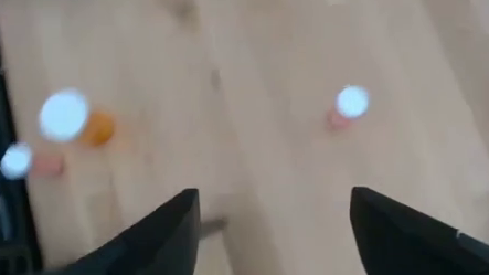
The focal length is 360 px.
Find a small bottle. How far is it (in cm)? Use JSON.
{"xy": [350, 107], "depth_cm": 31.2}
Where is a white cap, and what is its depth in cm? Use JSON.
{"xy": [63, 117], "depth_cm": 33.1}
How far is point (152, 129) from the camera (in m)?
0.392
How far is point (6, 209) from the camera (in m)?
0.380
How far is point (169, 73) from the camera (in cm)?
40.1
